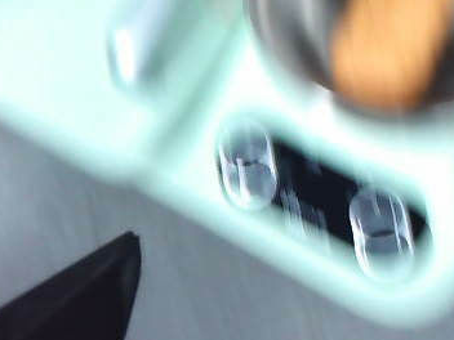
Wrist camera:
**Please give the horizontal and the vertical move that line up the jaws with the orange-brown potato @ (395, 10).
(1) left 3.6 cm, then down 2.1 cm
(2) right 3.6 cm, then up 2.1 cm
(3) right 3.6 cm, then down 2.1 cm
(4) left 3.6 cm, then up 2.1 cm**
2

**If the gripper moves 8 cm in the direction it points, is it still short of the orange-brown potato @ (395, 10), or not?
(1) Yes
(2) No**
1

